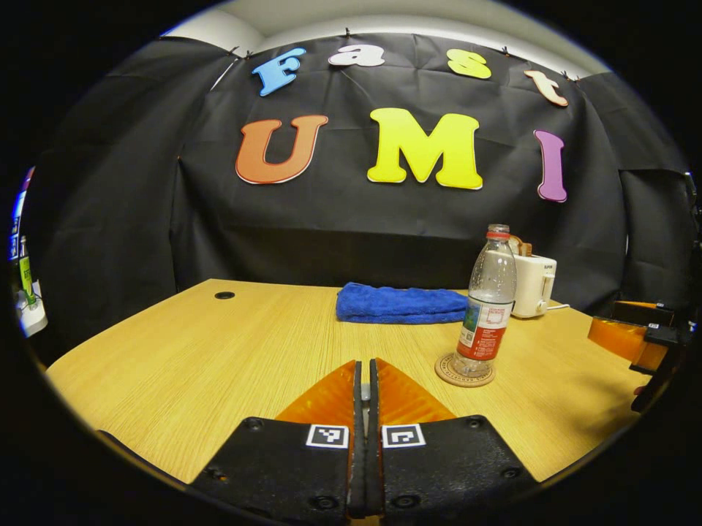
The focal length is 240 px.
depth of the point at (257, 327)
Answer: 382 millimeters
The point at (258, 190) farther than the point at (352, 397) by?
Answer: 559 millimeters
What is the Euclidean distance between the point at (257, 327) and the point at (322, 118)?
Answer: 725 millimeters
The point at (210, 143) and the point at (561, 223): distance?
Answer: 1301 millimeters
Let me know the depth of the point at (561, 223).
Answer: 543 millimeters
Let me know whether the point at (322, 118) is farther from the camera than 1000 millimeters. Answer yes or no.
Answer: No
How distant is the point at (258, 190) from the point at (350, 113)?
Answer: 411 millimeters
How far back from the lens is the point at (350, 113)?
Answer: 618 millimeters
